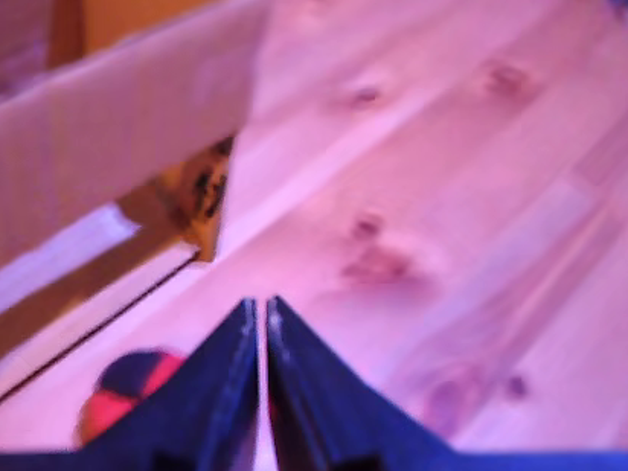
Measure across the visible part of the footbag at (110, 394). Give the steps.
Physical size ≈ 4.6 cm
Edges: (78, 421), (166, 350)
Size in the image = √((166 - 78)² + (421 - 350)²) = 113 px
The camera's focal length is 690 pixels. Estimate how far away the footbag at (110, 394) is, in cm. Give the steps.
Distance from the camera = focal length × physical size / size in the image = 690 × 4.6 / 113 = 28.1 cm
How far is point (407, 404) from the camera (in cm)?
32.6
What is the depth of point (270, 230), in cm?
38.0
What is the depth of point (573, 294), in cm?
37.7
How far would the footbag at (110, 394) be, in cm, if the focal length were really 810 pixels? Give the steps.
Distance from the camera = focal length × physical size / size in the image = 810 × 4.6 / 113 = 33.0 cm
